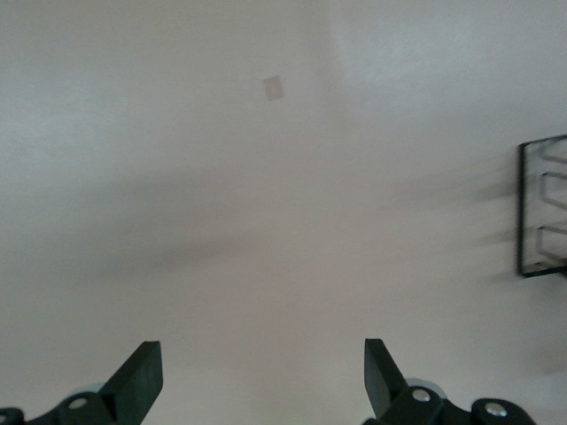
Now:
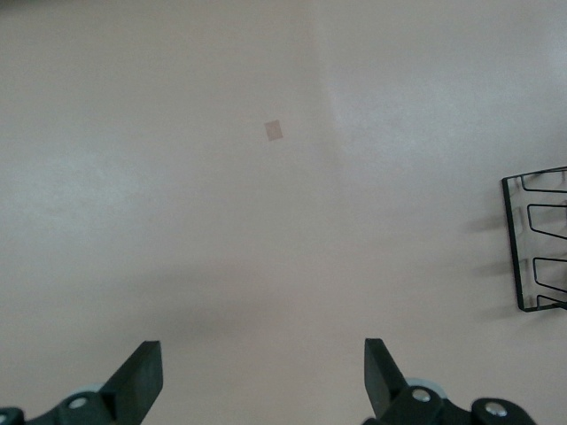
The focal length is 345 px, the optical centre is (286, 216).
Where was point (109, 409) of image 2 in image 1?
on the gripper
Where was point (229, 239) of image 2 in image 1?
[226, 211]
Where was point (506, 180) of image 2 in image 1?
[524, 145]
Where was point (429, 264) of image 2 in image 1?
[434, 233]
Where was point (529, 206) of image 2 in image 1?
[543, 174]
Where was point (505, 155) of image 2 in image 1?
[526, 118]
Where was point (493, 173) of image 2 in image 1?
[512, 137]
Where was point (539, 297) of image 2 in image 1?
[539, 263]
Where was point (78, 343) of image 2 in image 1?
[71, 319]
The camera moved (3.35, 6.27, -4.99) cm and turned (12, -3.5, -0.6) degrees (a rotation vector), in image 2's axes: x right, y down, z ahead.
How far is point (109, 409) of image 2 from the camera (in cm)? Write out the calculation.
In image 1: it moves with the camera, so can't triangulate
Estimated depth ≈ 10.9 cm
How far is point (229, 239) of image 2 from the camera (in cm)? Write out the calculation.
In image 1: (226, 211)
Lens distortion: small
With the camera's turn undone = (226, 211) rotated by (-12, 3.5, 0.6) degrees = (246, 283)
Shift in y = 283 - 239 = 44 px
Pixels from centre = 283 - 216 = 67 px
Depth = (focal length · move down - pixels from centre · move ahead) / shift = (345 · 6.27 - 67 · (-4.99)) / 44 = (2163.15 - (-334.33)) / 44 = 2497.48 / 44 = 56.8 cm
